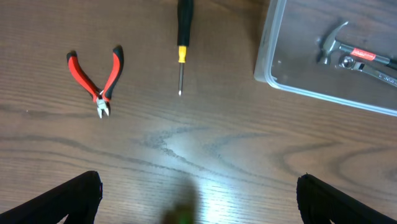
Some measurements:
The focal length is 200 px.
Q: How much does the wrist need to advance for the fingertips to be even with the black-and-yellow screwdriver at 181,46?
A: 24.1 cm or so.
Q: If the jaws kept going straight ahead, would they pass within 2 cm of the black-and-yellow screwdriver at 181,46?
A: no
